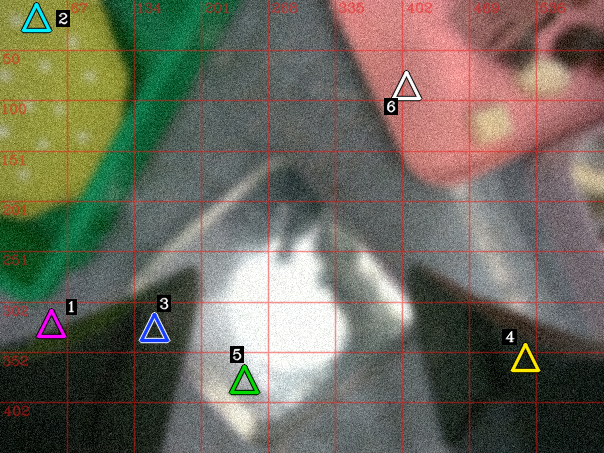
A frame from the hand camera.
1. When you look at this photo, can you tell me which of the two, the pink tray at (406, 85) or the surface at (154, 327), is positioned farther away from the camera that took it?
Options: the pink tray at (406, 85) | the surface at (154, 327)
the pink tray at (406, 85)
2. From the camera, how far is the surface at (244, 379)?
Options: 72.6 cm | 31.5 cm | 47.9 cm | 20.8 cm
31.5 cm
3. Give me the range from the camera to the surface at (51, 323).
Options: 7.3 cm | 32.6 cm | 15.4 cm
32.6 cm
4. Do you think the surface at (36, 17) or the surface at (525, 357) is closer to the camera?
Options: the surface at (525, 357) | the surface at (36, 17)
the surface at (525, 357)
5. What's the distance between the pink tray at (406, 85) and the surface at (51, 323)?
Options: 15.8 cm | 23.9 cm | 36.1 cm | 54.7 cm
36.1 cm
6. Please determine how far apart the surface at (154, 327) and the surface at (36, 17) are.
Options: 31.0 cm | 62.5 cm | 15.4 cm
31.0 cm
